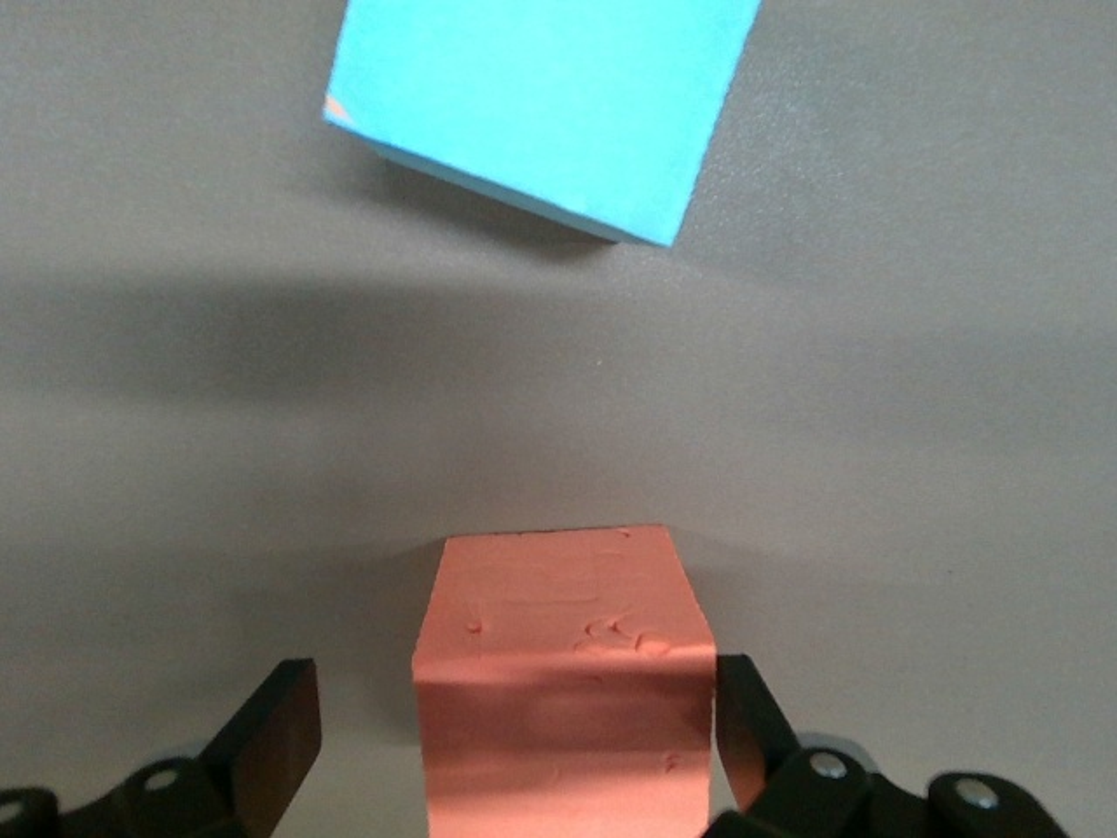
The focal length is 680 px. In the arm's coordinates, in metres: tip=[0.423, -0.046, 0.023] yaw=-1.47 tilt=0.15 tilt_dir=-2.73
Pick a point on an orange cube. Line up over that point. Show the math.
Orange cube: at (562, 681)
Spot straight below the gripper: (517, 667)
Offset right in the image ~ 0.010 m
Offset up in the image ~ 0.015 m (measured parallel to the ground, though from here the point appears below the landing spot)
Image right, in the arm's axes = (cos(yaw), sin(yaw)) = (cos(-1.47), sin(-1.47)) = (0.101, -0.995)
Image up, in the arm's axes = (-sin(yaw), cos(yaw)) = (0.995, 0.101)
Move = offset right * image right + offset up * image up = 0.010 * (0.101, -0.995) + 0.015 * (0.995, 0.101) = (0.016, -0.008) m
Target = tip + move = (0.423, -0.046) + (0.016, -0.008) = (0.439, -0.054) m
Distance to move = sqrt(0.016**2 + (-0.008)**2) = 0.018 m
Lined up already (within 0.02 m)? 0.018 < 0.02, so yes
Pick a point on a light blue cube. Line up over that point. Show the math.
Light blue cube: at (543, 105)
Spot straight below the gripper: (517, 667)
Offset right in the image ~ 0.008 m
Offset up in the image ~ 0.121 m
Image right, in the arm's axes = (cos(yaw), sin(yaw)) = (cos(-1.47), sin(-1.47)) = (0.101, -0.995)
Image up, in the arm's axes = (-sin(yaw), cos(yaw)) = (0.995, 0.101)
Move = offset right * image right + offset up * image up = 0.008 * (0.101, -0.995) + 0.121 * (0.995, 0.101) = (0.121, 0.004) m
Target = tip + move = (0.423, -0.046) + (0.121, 0.004) = (0.544, -0.042) m
Distance to move = sqrt(0.121**2 + 0.004**2) = 0.121 m
Lined up already (within 0.02 m)? 0.121 >= 0.02, so no
